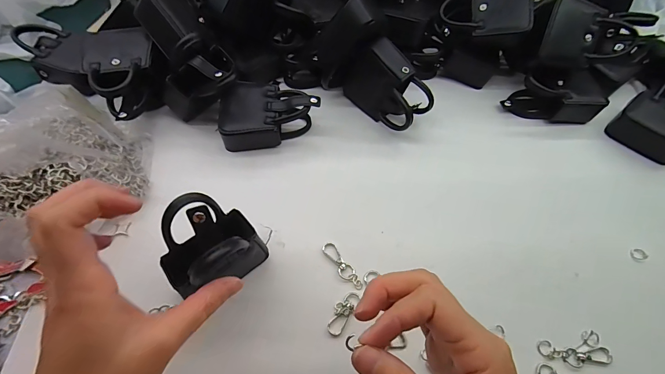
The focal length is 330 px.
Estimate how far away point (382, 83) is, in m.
0.358
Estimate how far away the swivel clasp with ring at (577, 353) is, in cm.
27.8
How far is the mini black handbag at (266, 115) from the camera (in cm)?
37.2
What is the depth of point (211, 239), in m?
0.232
